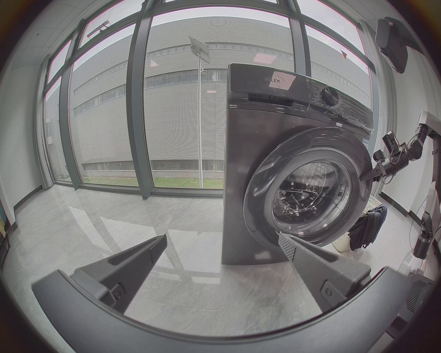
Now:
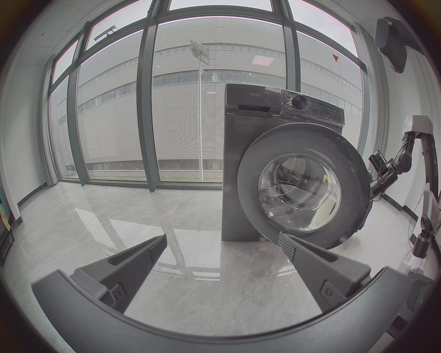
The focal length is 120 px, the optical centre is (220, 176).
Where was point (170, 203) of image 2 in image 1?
[164, 214]
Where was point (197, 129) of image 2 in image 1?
[196, 129]
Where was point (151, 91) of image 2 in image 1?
[145, 90]
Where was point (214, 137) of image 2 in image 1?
[214, 137]
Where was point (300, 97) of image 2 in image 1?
[331, 90]
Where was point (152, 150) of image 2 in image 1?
[144, 154]
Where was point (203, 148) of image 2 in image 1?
[202, 148]
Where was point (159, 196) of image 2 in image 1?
[153, 205]
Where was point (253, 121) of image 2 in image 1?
[269, 119]
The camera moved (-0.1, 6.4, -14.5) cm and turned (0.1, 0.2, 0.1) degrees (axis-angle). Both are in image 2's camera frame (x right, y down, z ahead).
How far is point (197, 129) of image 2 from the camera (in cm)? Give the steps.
In image 1: (196, 129)
Lens distortion: small
Without the rotation = (196, 129) rotated by (-0.1, -0.2, -0.1) degrees = (195, 129)
Parallax in x = 195 - 197 = -2 px, too small to triangulate
Estimated depth ≈ 114.8 cm
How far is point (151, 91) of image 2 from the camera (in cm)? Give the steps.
In image 1: (145, 90)
Lens distortion: too large to triangulate
Estimated depth ≈ 97.7 cm
